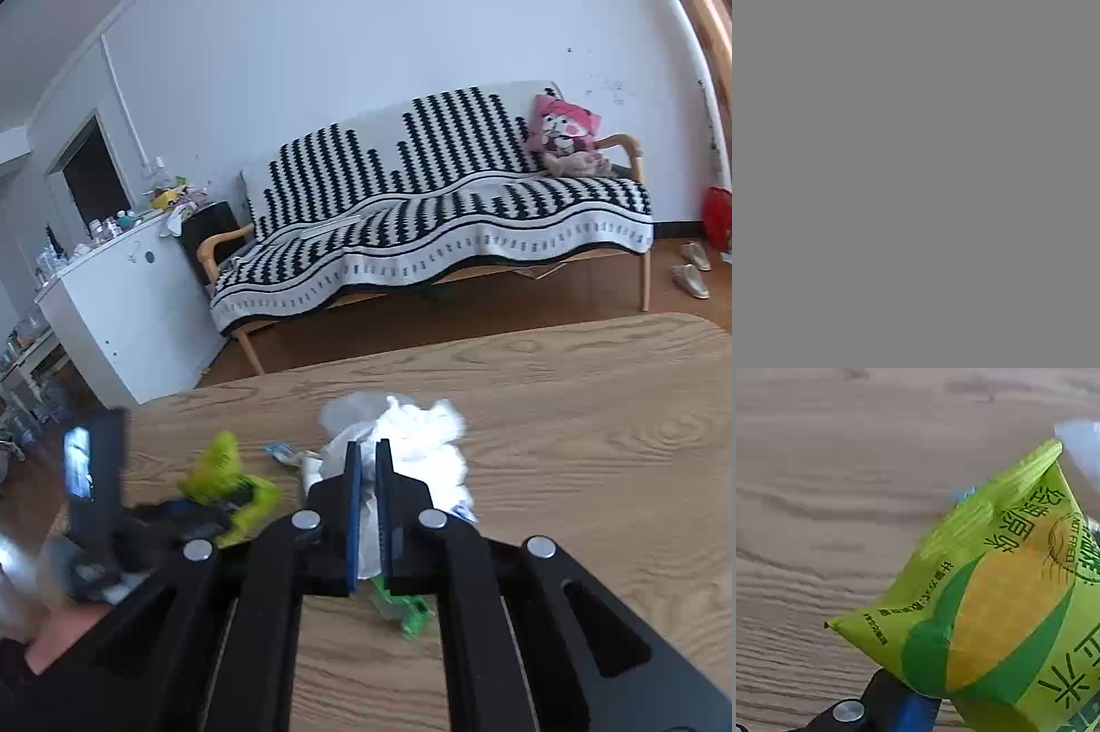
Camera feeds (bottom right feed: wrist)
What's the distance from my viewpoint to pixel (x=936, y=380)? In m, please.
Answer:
0.317 metres
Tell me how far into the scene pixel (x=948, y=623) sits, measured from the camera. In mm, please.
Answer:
94 millimetres
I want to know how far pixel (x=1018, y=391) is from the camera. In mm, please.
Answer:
305 millimetres
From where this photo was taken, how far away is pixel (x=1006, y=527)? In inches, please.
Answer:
4.2 inches
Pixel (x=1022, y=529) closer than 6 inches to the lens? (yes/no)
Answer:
Yes
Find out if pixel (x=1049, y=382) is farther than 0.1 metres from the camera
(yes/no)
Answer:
Yes
